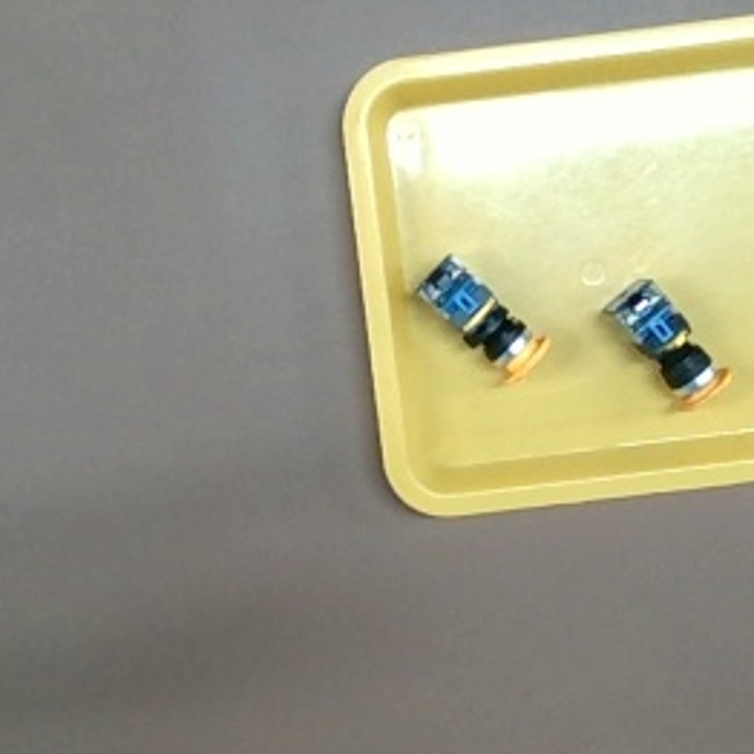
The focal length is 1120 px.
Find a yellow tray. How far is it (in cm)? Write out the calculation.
Position in the image: (746, 162)
Edge pixels: (630, 33), (685, 487)
Apparent size = sqrt((685 - 630)**2 + (487 - 33)**2) = 457 px
Physical size ~ 26.4 cm
Distance = focal length * physical size / apparent size = 1120 * 26.4 / 457 = 64.7 cm
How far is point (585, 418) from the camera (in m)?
0.681
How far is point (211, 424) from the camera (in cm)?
68.3
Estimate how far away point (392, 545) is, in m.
0.694
